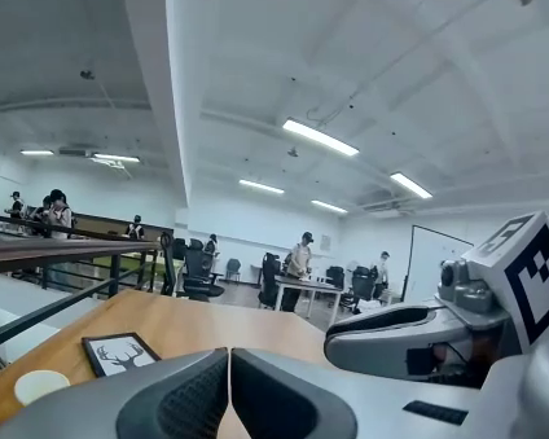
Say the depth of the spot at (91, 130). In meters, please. Approximately 3.193 meters.
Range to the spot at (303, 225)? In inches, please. I'd say 248.9 inches.
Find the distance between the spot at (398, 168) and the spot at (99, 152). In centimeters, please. Looks like 725.9 centimeters.
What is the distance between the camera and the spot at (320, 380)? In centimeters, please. The depth is 5.9 centimeters.
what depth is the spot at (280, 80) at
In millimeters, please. About 2789 millimeters.
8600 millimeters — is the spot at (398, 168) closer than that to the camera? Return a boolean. True
